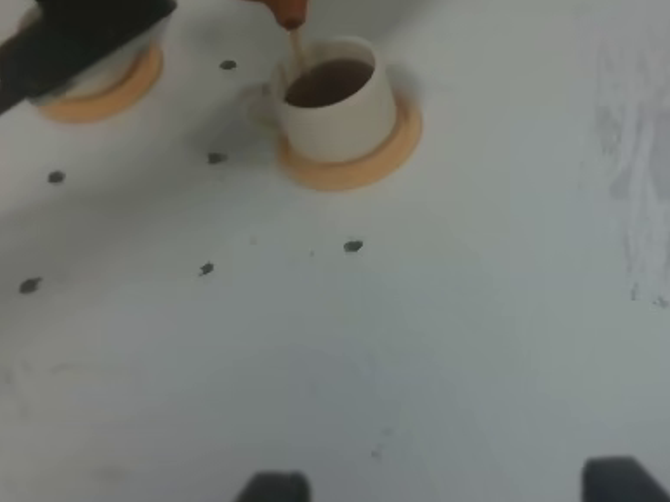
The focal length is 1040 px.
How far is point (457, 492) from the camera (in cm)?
38.7
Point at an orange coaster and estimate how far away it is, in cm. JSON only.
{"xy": [77, 110], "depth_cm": 57.5}
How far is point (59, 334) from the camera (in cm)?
48.1
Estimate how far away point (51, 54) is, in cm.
36.3
